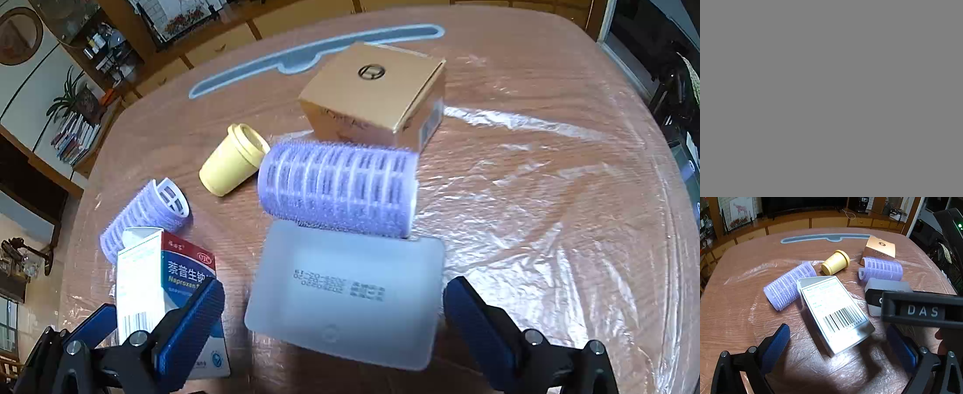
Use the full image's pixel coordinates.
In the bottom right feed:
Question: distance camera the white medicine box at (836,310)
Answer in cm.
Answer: 10.9 centimeters

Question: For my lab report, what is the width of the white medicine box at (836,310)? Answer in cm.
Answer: 4.4 centimeters

